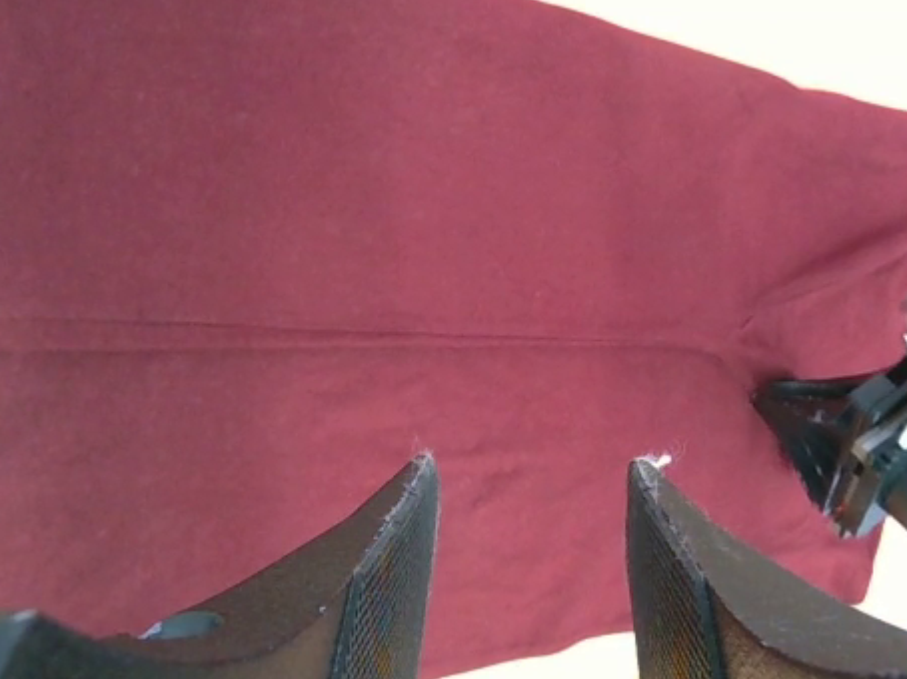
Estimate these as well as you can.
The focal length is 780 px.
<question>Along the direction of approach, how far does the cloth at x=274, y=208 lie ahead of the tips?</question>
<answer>15 cm</answer>
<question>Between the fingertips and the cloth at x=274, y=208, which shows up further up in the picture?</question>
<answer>the cloth at x=274, y=208</answer>
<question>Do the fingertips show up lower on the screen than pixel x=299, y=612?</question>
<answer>no</answer>
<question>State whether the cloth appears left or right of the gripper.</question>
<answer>left</answer>
